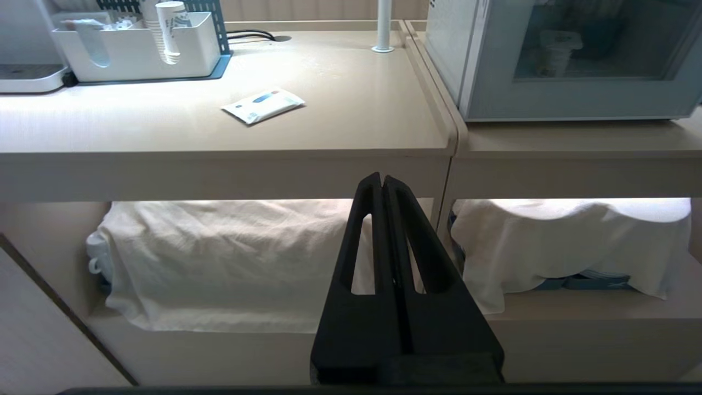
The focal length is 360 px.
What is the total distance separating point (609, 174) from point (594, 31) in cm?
28.2

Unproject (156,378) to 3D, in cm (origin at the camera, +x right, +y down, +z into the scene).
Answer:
(-55.9, 50.6, 103.6)

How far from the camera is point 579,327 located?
2.939ft

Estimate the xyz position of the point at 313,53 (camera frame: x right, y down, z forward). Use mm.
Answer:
(-91, -374, 893)

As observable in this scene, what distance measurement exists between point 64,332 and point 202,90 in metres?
0.677

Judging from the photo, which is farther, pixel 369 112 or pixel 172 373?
pixel 172 373

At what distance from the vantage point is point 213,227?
2.816ft

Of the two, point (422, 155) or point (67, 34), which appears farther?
point (67, 34)

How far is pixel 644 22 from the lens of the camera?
1.979 feet

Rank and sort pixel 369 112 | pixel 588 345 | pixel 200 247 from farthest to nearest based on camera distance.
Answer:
1. pixel 588 345
2. pixel 200 247
3. pixel 369 112

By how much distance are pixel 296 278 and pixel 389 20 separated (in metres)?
0.659

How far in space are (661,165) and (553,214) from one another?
0.256m

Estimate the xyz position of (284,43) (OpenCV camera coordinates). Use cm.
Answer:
(-17.6, -43.5, 97.1)

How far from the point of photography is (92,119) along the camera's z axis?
2.043ft

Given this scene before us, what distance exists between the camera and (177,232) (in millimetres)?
856

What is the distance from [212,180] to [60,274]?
0.512m

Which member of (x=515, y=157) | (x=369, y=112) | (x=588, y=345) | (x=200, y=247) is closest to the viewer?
(x=515, y=157)

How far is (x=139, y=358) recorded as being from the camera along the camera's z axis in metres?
0.959

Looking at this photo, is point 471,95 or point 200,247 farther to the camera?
point 200,247

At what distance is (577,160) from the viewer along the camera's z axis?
1.811 feet

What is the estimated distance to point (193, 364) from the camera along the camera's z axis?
0.979 m

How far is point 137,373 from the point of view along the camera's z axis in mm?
1018

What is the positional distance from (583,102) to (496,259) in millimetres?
408
